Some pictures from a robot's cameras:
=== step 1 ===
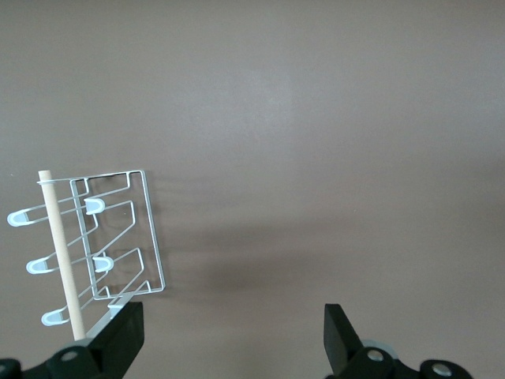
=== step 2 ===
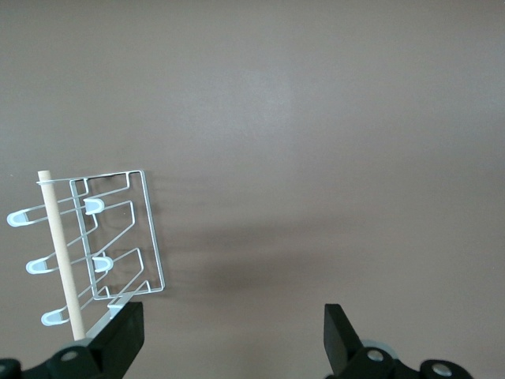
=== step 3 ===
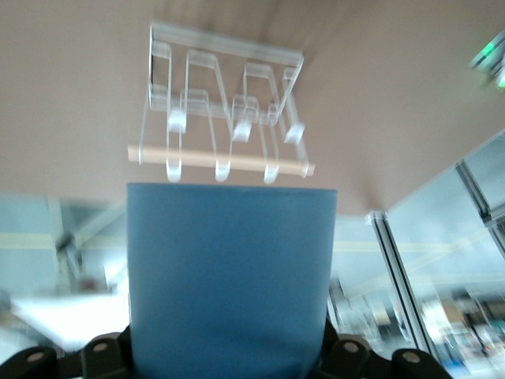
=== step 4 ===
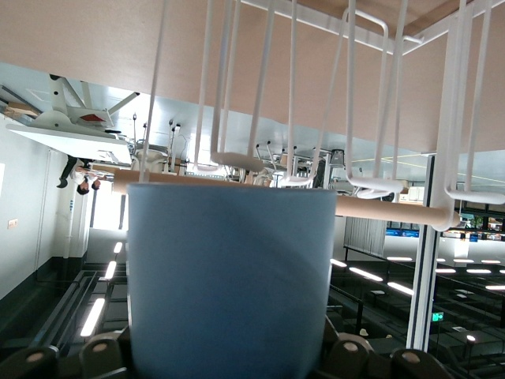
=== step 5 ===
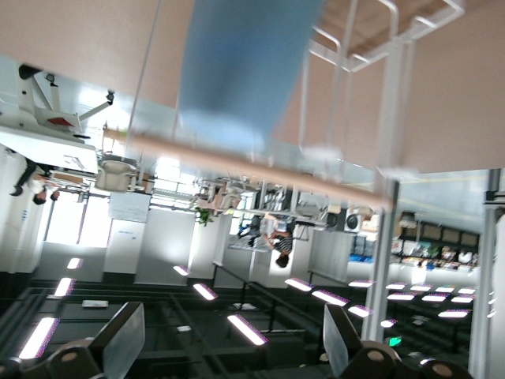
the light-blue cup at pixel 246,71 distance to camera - 17.9 centimetres.
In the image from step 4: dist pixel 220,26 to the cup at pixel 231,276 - 29.5 centimetres.
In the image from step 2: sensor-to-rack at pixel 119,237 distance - 55.0 centimetres.
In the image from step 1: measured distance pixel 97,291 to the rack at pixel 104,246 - 8.8 centimetres.
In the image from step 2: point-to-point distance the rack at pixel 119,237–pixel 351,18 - 55.9 centimetres.
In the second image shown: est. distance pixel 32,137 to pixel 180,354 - 48.9 centimetres.
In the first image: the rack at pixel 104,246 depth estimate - 56.7 centimetres.
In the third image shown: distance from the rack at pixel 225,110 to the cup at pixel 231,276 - 49.9 centimetres.
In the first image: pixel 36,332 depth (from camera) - 58.8 centimetres.
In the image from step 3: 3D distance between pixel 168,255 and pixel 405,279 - 100.6 centimetres.
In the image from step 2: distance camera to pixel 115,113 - 53.6 centimetres.
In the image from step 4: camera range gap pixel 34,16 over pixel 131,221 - 23.2 centimetres.
